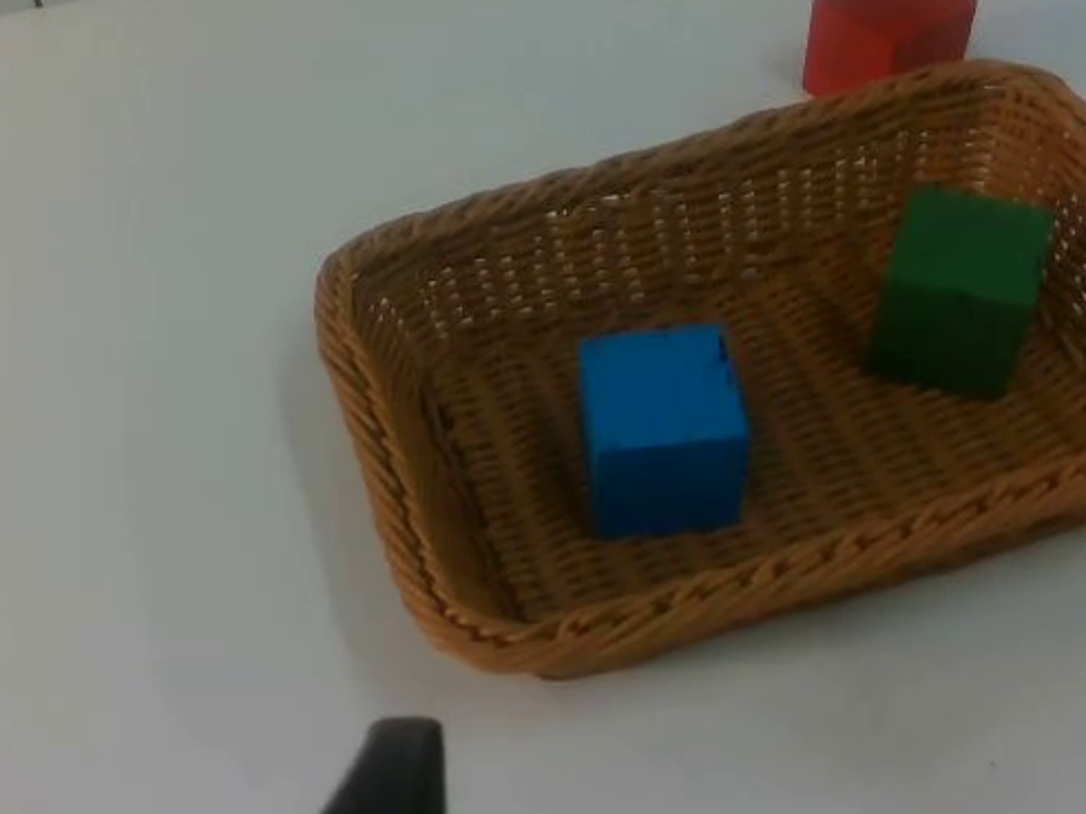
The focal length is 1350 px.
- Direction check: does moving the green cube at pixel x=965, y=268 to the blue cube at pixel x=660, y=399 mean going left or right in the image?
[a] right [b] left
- [b]
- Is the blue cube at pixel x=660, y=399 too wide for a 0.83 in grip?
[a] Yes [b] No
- [a]
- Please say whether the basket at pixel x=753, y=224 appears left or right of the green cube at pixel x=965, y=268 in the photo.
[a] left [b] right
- [a]
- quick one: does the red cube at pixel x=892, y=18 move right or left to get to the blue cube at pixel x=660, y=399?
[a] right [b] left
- [b]
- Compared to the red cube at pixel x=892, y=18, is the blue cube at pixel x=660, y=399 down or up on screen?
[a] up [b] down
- [b]
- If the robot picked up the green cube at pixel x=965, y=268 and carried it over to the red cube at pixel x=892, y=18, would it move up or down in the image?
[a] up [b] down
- [a]
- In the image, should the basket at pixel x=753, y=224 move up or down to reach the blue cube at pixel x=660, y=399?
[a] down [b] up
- [a]
